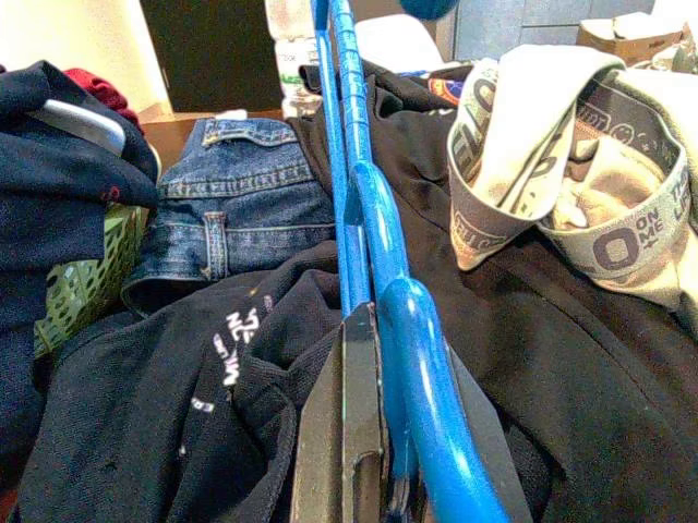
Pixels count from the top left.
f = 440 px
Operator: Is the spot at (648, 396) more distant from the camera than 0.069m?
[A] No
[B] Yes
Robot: B
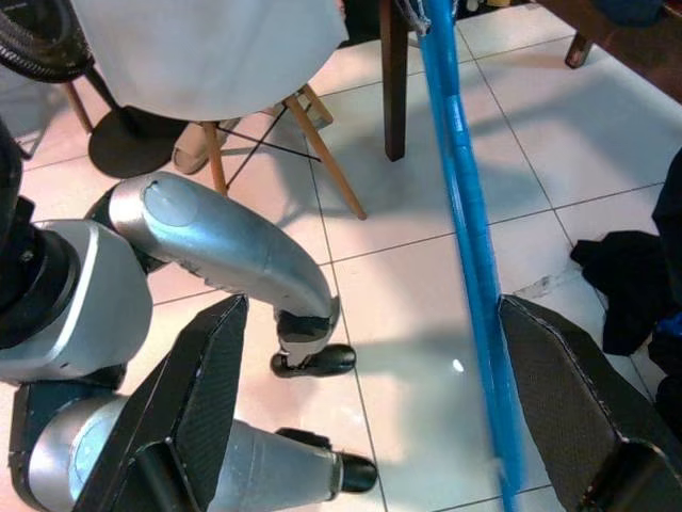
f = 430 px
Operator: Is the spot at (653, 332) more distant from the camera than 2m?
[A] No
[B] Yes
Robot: A
